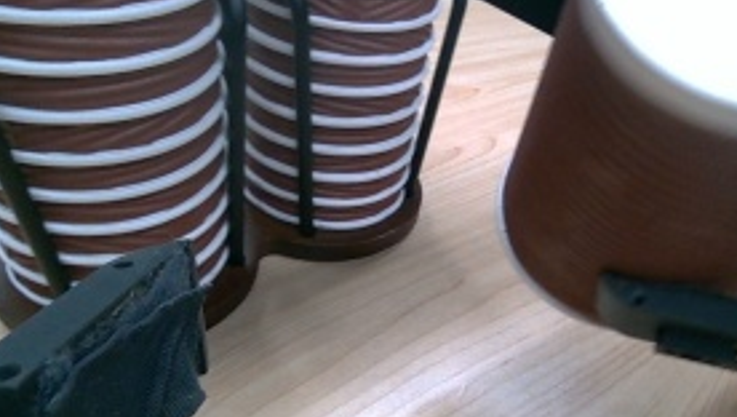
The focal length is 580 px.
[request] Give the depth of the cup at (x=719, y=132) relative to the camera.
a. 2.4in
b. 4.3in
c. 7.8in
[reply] b
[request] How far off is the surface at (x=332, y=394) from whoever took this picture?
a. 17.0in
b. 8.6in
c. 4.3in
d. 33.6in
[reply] b
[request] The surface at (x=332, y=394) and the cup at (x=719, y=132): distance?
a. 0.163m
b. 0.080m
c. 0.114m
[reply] a
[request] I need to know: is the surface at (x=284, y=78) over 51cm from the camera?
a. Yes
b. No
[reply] b
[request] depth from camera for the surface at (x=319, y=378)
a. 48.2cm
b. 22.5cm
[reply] b
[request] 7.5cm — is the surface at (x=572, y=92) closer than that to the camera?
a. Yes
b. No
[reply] b
